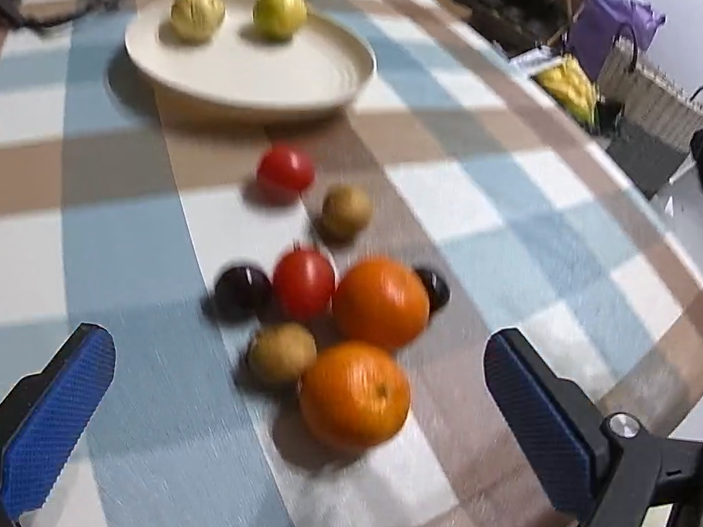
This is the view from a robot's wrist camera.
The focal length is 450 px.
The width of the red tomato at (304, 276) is 3.0 cm.
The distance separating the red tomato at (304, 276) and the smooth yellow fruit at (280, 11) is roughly 26.7 cm.
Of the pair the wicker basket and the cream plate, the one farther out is the wicker basket.
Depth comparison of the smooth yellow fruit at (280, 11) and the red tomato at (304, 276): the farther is the smooth yellow fruit.
